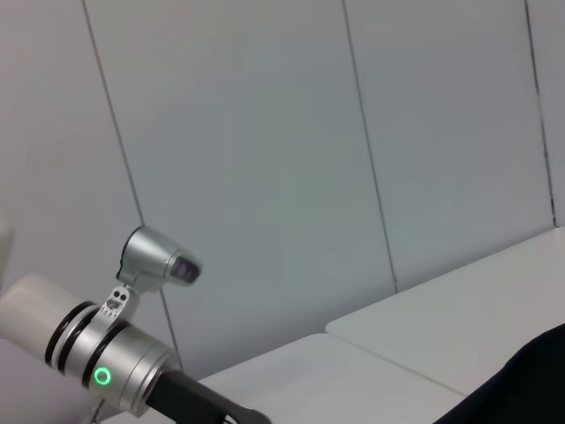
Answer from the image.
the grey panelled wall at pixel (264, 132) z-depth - 84 centimeters
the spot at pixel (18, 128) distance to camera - 72 centimeters
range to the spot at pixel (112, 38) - 75 centimeters
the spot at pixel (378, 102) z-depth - 91 centimeters
